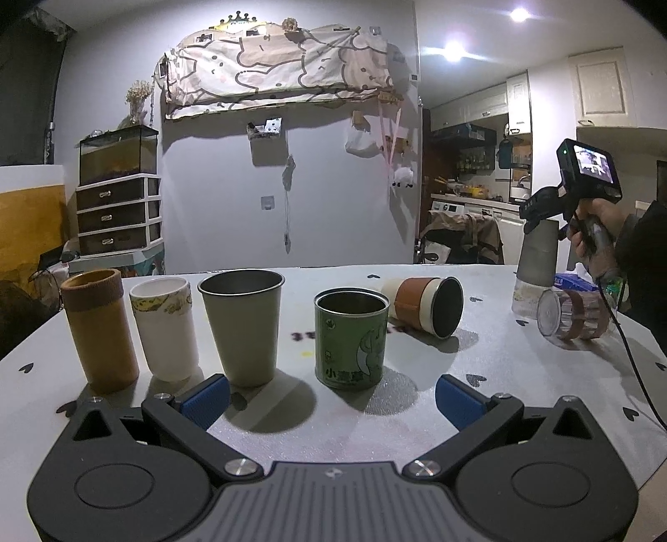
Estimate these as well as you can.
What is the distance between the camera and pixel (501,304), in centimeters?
about 51 centimetres
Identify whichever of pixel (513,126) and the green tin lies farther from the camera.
pixel (513,126)
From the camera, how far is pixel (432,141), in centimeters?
about 308 centimetres
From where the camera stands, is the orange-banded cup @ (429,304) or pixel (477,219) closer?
the orange-banded cup @ (429,304)
